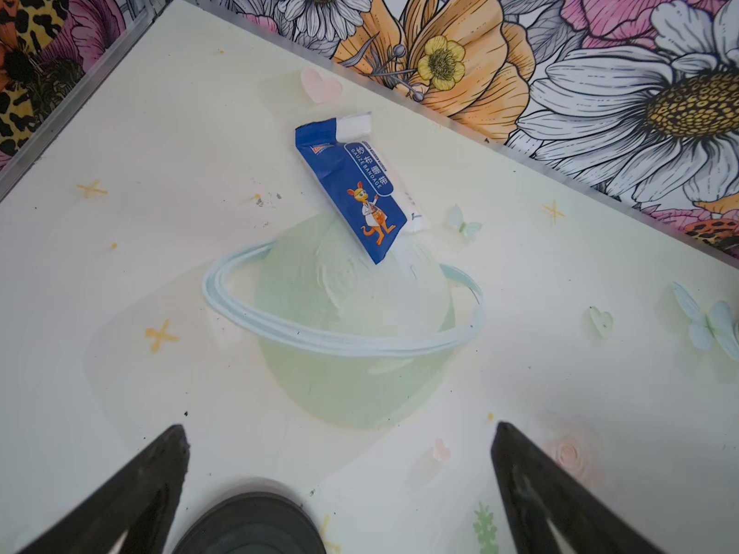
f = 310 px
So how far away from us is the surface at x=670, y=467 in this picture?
14.2 in.
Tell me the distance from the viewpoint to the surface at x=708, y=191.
18.4 in.
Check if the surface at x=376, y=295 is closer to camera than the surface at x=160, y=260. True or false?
False.
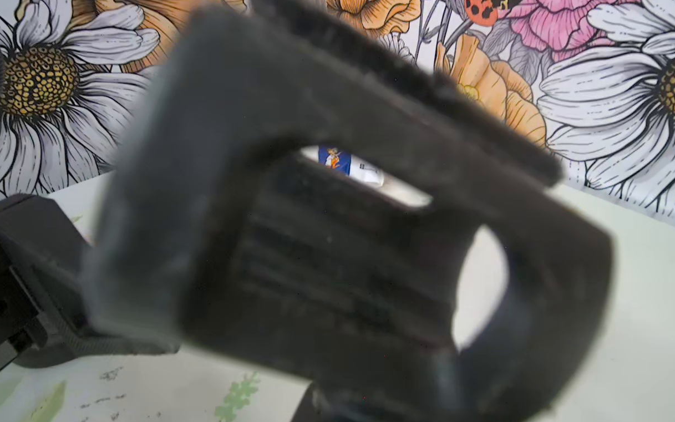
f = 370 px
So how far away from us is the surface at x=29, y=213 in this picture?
6.0 in.
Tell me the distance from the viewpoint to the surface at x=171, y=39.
22.1 in.
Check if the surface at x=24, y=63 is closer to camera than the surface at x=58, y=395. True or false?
False.
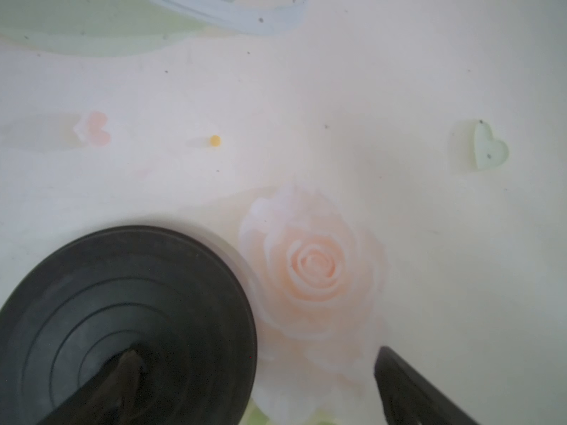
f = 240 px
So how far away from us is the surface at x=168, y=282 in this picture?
4.1 in.
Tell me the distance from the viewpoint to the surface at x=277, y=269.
5.1 in.
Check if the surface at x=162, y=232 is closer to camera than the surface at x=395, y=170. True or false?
True.
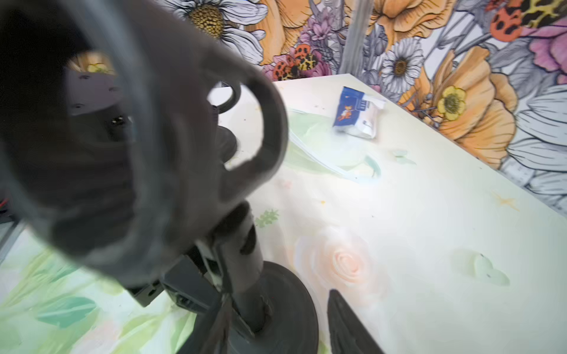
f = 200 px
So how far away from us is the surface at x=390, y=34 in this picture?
20.4 in.
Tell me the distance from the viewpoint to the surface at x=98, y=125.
5.3 in.
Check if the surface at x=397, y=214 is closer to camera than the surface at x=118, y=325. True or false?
False.
